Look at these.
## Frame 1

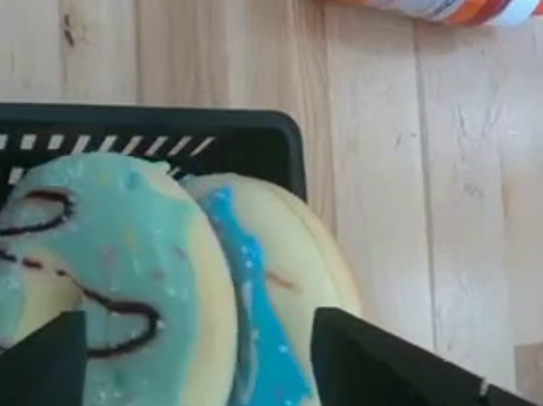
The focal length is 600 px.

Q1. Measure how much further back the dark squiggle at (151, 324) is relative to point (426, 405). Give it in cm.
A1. 4.6 centimeters

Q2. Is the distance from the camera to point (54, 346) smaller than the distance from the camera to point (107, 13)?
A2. yes

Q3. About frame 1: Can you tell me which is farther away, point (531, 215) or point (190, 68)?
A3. point (531, 215)

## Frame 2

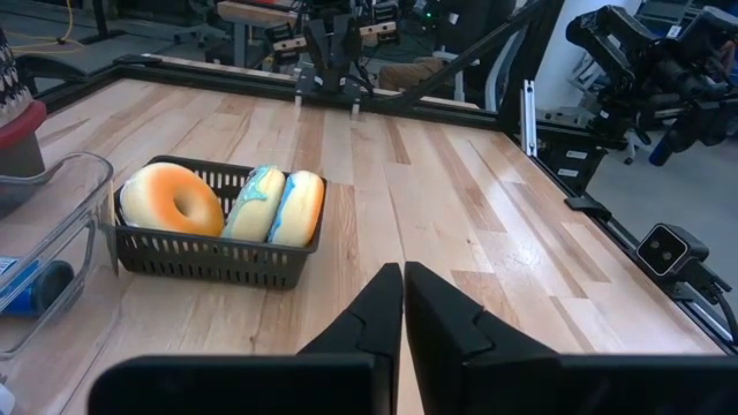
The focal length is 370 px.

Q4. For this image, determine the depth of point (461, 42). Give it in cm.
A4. 228.9 centimeters

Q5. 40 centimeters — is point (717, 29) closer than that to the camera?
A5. no

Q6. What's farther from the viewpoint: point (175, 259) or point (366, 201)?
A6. point (366, 201)

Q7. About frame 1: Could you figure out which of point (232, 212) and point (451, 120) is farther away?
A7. point (451, 120)

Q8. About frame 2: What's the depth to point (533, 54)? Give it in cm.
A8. 70.9 centimeters

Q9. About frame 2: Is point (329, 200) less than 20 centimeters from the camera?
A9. no

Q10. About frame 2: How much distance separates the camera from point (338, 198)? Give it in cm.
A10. 44.6 centimeters

